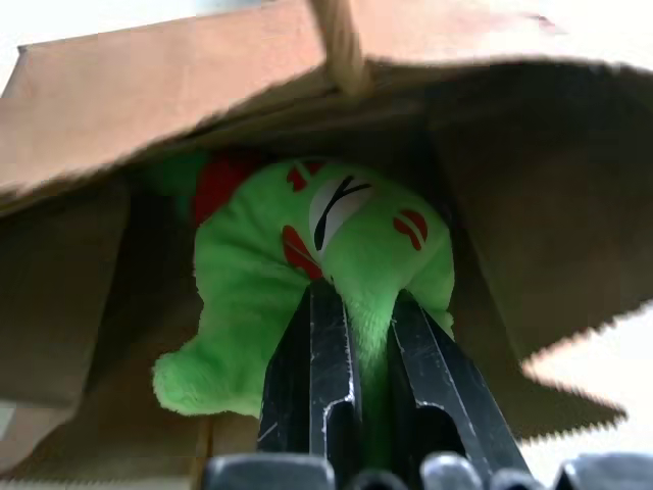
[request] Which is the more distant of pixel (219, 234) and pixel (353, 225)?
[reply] pixel (219, 234)
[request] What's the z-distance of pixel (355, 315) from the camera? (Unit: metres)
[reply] 0.073 m
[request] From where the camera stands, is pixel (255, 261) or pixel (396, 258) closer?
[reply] pixel (396, 258)
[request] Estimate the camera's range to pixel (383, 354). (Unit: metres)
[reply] 0.071 m
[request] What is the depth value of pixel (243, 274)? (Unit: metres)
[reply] 0.105 m
